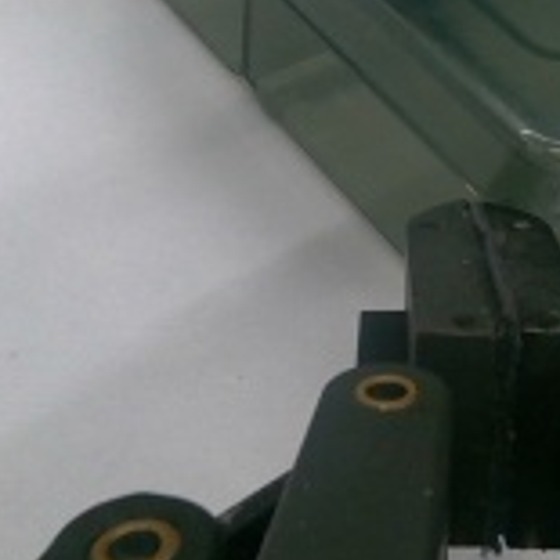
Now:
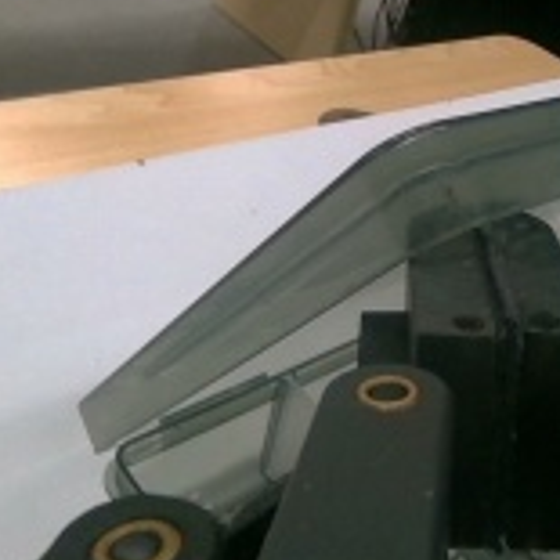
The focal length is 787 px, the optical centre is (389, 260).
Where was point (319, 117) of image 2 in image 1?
out of view
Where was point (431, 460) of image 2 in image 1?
on the gripper
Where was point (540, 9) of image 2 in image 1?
out of view
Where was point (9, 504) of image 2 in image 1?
out of view
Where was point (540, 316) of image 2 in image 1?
on the gripper
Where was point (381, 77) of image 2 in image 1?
out of view
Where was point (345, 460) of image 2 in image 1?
on the gripper
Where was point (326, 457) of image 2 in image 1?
on the gripper
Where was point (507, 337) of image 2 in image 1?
on the gripper
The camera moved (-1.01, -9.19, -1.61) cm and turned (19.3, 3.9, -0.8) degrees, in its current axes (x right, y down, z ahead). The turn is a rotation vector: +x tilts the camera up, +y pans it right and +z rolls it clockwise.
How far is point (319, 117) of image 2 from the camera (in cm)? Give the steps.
Match in image 1: out of view, so can't triangulate
Depth by eye ≈ 46.2 cm
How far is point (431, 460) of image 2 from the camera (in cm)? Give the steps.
Match in image 1: it moves with the camera, so can't triangulate
Depth by eye ≈ 6.2 cm
